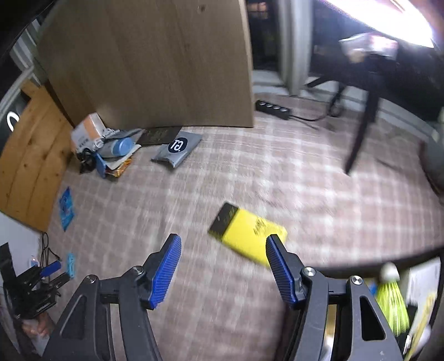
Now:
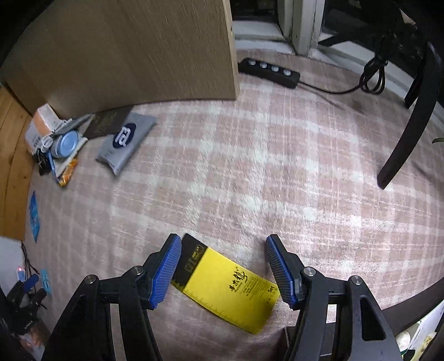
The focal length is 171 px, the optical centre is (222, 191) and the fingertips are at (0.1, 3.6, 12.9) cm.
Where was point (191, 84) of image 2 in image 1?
[225, 114]
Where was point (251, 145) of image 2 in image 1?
[262, 152]
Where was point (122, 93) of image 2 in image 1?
[174, 116]
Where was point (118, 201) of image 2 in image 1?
[173, 186]
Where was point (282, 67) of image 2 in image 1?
[281, 106]
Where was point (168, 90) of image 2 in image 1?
[209, 117]
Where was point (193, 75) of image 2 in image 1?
[227, 107]
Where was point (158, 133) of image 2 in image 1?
[203, 145]
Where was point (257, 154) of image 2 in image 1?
[266, 157]
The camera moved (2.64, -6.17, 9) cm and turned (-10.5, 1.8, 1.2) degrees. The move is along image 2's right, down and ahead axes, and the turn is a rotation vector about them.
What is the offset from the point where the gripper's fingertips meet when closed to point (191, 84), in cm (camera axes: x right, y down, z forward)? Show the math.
Match in image 1: (225, 114)
Lens distortion: too large to triangulate
Depth by eye ≈ 14.8 cm
Right of the camera ≈ -3.1 cm
Down from the camera ≈ -10.9 cm
Offset = (right, down, depth) − fingertips = (-3.1, -10.9, 14.8) − (0.1, 3.6, 12.9) = (-3.2, -14.5, 1.9) cm
Between the fingers? no
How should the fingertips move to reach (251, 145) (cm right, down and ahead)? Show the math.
Match in image 1: (262, 152)
Lens distortion: small
Without the rotation = (262, 152) rotated by (10.5, -1.8, -1.2) degrees = (257, 117)
Shift in y = 117 − 145 = -28 px
Pixels from centre = 117 − 191 = -74 px
Depth = (focal length × move down − pixels from centre × move ahead) / shift = (171 × (-6.17) − (-74) × 9) / (-28) = (-1055.07 − (-666)) / (-28) = -389.07 / (-28) = 13.9 cm
Right of the camera ≈ 2.5 cm
Down from the camera ≈ -3.8 cm
Offset = (right, down, depth) − fingertips = (2.5, -3.8, 13.9) − (0.1, 3.6, 12.9) = (2.4, -7.4, 1.0) cm
Between the fingers? no
